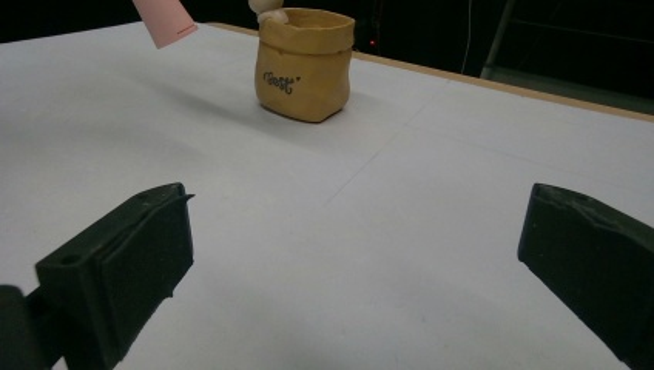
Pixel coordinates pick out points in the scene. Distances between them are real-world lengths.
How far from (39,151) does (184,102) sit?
115 mm

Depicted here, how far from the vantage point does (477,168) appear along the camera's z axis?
0.789ft

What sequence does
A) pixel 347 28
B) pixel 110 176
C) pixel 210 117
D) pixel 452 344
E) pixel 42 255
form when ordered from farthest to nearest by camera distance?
pixel 210 117 > pixel 347 28 > pixel 110 176 > pixel 42 255 > pixel 452 344

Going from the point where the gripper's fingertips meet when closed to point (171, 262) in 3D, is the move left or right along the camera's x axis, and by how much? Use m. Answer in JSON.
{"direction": "left", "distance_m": 0.044}

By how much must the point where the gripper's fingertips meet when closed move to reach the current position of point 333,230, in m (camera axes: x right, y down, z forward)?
(-0.005, 0.018, 0.071)

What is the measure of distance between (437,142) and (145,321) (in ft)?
0.804

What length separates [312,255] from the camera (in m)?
0.169

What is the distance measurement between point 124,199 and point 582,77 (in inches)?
66.01

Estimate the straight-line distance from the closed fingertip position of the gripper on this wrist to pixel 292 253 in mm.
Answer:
68

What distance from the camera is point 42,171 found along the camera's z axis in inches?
8.35

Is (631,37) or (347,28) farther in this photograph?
(631,37)

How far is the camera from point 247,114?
0.959 ft

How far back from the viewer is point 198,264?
15.9 centimetres

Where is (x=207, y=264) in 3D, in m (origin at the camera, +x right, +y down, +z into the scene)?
(-0.057, 0.038, 0.160)

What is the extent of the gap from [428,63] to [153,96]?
1535 millimetres

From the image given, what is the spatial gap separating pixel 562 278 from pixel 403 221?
115 millimetres

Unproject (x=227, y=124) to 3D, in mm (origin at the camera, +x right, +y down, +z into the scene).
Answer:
(-82, -50, 276)

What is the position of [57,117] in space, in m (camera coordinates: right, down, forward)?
(-0.218, -0.054, 0.270)

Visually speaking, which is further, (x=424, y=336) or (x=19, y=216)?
(x=19, y=216)

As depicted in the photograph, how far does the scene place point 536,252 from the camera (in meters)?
0.084

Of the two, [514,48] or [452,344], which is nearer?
[452,344]

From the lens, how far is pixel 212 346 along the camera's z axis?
0.129 m

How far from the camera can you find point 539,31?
4.401ft

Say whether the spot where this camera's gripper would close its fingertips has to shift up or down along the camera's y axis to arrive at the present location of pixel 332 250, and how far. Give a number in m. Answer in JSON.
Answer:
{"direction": "down", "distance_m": 0.027}

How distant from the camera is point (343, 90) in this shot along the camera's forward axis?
28.7cm

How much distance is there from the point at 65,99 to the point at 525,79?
1.610 metres

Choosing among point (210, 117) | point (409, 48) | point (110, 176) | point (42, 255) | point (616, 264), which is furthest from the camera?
point (409, 48)
